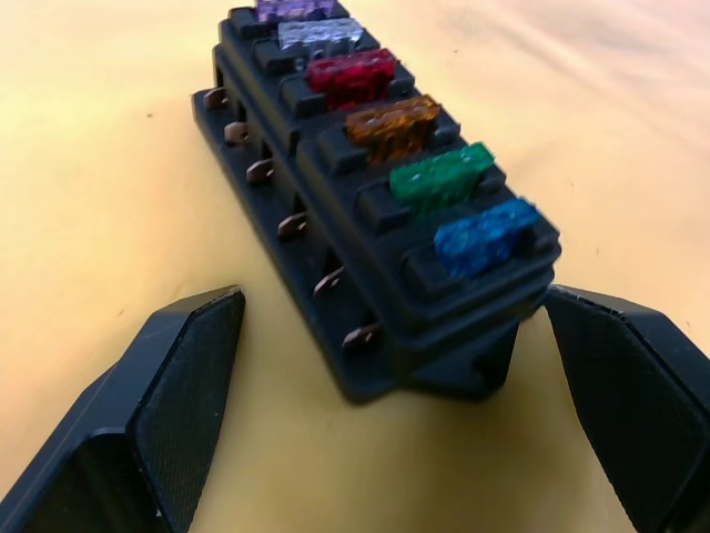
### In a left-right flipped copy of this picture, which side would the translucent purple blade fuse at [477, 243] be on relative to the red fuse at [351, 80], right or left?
left

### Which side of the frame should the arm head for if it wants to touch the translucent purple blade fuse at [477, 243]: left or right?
right

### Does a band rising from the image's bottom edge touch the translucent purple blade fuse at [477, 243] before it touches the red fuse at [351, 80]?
yes

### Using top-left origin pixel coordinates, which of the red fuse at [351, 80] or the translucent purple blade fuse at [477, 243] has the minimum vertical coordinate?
the red fuse

